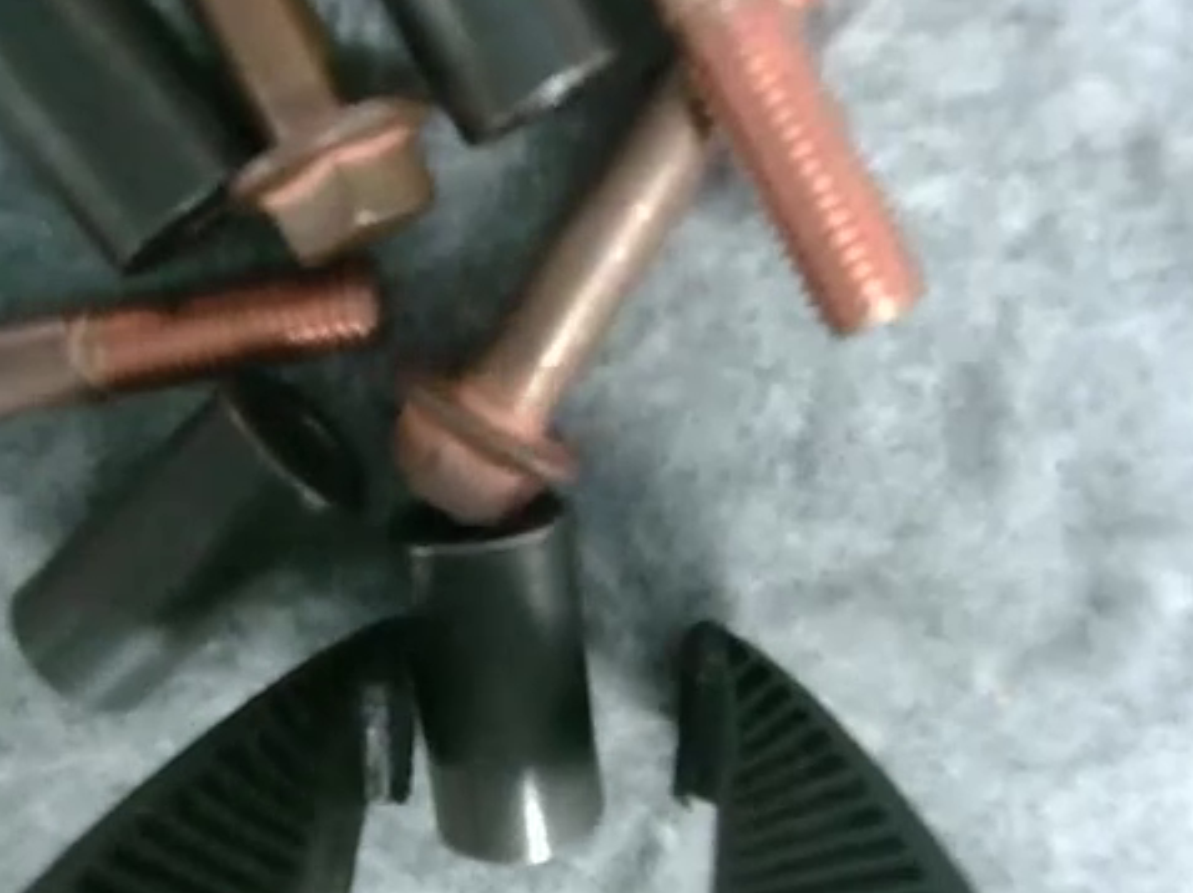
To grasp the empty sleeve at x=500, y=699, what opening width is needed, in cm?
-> 1.6 cm.
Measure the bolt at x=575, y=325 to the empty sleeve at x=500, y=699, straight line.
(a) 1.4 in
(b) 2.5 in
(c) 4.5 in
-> (a)
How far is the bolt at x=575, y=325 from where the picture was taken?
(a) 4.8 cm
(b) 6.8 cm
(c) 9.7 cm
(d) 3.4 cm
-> (c)
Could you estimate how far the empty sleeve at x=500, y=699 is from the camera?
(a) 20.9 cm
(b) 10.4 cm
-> (b)
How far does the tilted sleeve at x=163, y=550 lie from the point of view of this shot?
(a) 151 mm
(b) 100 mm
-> (b)
